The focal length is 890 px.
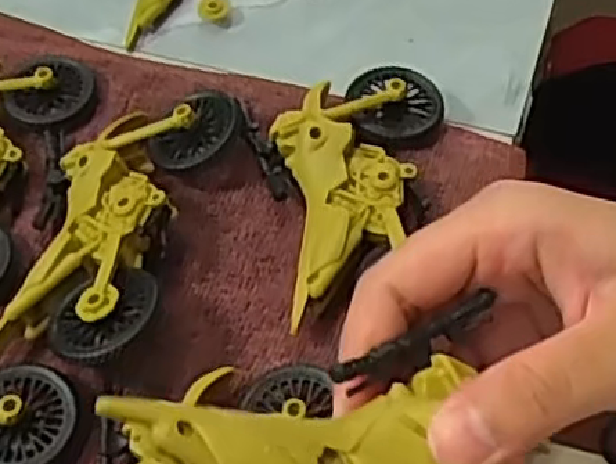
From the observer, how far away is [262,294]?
31.5 cm

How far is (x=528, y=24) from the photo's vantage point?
0.406 m

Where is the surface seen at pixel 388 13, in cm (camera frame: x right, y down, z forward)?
(3.7, -10.0, 40.4)

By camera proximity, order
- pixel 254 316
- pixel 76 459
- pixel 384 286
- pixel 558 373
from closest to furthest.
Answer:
pixel 558 373 → pixel 384 286 → pixel 76 459 → pixel 254 316

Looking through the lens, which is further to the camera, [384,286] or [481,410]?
[384,286]

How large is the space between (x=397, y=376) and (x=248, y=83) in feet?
0.612

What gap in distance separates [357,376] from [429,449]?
23 mm

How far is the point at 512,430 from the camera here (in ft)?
0.638

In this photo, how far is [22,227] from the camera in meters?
0.334

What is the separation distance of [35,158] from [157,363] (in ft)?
0.344

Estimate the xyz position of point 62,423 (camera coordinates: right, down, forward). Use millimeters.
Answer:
(-77, 60, 282)

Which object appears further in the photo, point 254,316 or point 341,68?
point 341,68

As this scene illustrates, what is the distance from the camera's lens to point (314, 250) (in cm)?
30.4

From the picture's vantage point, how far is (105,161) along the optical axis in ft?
1.054

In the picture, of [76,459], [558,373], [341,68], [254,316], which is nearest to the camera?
[558,373]

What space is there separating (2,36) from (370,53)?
0.533 feet

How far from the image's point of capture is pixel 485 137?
35.5cm

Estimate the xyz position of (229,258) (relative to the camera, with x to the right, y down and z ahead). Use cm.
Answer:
(-2.8, 0.9, 32.2)

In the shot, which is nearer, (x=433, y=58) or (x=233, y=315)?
(x=233, y=315)

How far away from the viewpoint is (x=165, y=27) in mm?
402

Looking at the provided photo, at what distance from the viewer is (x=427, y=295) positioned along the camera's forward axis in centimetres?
22.2

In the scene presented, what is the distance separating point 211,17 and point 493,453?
261mm

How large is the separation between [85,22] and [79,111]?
69 millimetres
